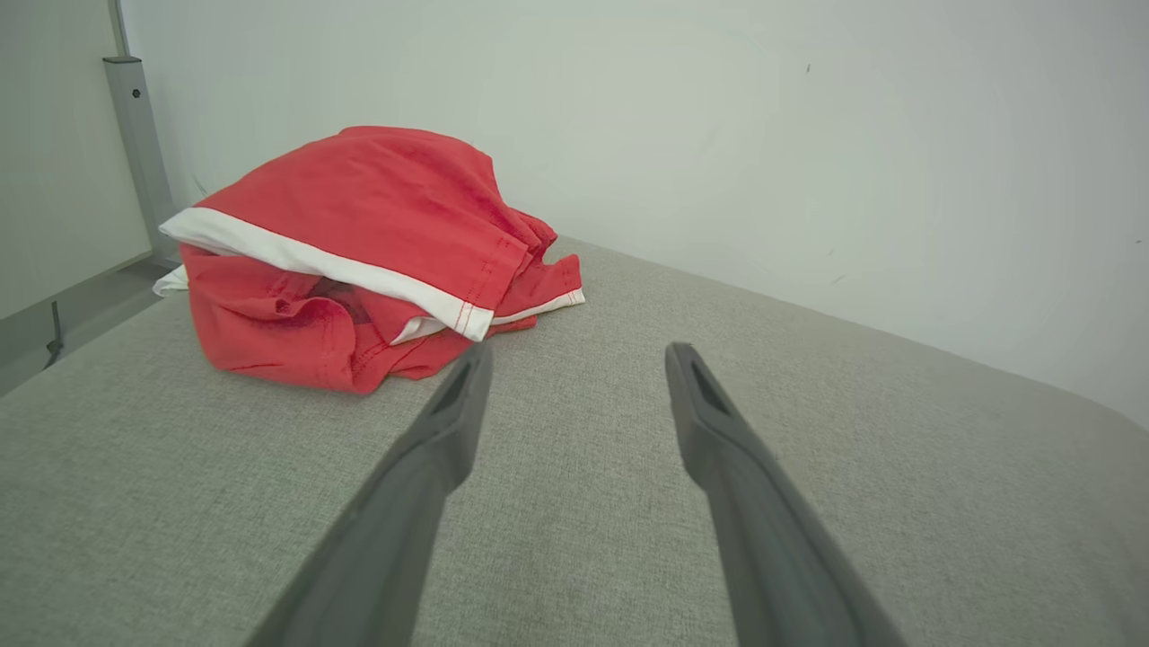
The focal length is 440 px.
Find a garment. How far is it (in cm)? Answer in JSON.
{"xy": [361, 252], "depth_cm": 24.7}
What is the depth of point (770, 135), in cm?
56.0
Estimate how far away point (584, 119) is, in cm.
58.0
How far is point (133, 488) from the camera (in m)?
0.18
